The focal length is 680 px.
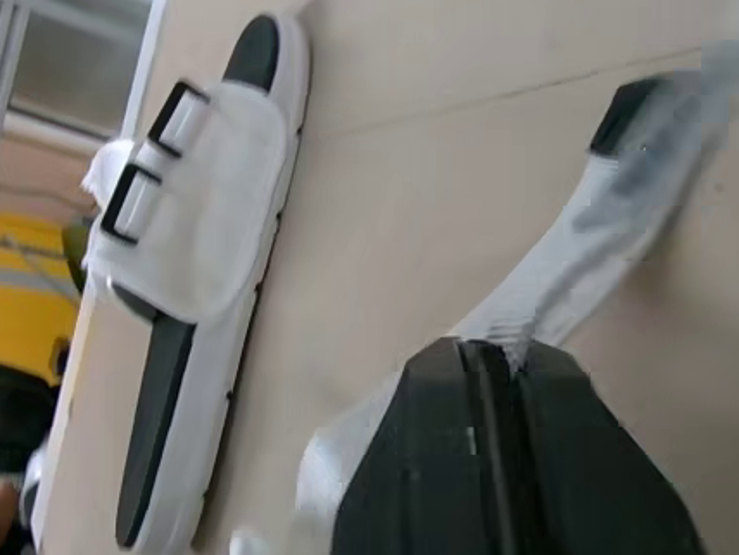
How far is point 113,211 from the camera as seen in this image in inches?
11.86

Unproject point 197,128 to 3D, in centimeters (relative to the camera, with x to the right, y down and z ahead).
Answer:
(-7.7, -6.6, 31.1)

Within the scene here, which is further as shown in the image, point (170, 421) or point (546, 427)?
point (170, 421)

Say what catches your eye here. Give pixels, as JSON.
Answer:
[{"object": "strap", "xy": [563, 261]}]

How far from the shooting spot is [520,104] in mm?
188

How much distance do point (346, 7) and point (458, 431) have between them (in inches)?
11.55

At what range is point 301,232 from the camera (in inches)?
12.06

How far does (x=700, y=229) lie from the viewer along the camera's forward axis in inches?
4.46

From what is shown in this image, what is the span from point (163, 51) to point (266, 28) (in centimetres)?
44.1

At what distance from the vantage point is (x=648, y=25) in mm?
149

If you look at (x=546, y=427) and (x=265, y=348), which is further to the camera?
(x=265, y=348)

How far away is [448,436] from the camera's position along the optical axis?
0.07m

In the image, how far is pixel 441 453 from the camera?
0.211 ft

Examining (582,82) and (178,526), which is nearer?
(582,82)

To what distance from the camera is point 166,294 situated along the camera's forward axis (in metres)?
0.31

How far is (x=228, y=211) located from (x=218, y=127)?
39 millimetres

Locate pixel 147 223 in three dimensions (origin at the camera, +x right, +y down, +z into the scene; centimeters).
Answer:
(-9.7, -2.3, 30.4)
